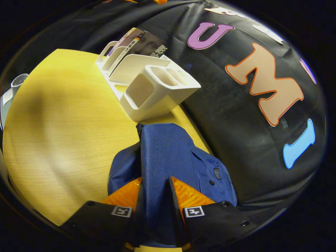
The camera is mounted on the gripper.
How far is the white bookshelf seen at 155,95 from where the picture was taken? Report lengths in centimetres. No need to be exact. 25cm
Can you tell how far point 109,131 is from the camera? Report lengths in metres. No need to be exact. 0.22m
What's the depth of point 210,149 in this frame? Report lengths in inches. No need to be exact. 23in
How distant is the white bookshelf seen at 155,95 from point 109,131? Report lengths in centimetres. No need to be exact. 14cm
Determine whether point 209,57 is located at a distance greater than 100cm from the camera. no
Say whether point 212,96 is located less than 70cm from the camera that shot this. yes
